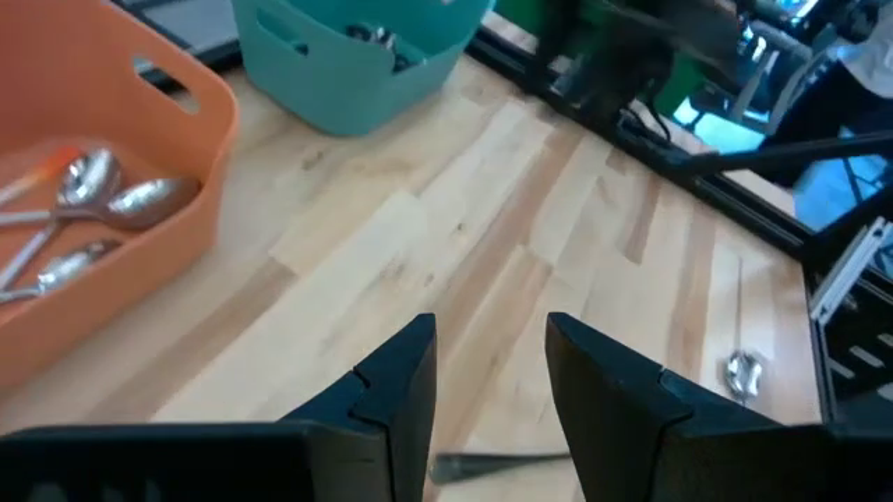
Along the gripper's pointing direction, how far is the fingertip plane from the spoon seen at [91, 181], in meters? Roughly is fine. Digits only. 0.22
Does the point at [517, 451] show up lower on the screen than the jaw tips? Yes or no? Yes.
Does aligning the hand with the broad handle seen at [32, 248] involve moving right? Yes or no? No.
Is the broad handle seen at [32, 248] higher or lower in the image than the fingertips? Higher.
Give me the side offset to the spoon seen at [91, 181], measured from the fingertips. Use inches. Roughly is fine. left by 11
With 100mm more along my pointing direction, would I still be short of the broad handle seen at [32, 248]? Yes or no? Yes.
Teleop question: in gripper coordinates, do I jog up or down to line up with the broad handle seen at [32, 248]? down
